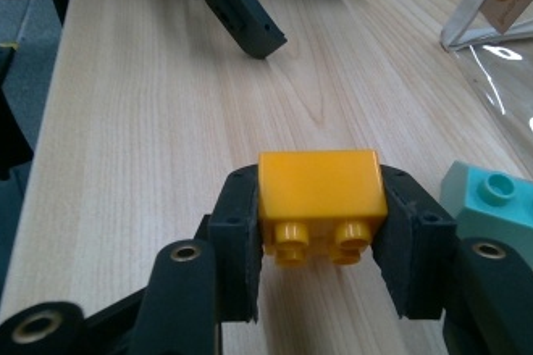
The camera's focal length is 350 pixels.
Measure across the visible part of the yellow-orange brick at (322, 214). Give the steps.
Real size ≈ 2.9 cm
Endpoints: (321, 150), (324, 255)
Apparent size = √((324 - 321)² + (255 - 150)²) = 105 px
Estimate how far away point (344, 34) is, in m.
0.201
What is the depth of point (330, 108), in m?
0.166
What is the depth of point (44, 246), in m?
0.127
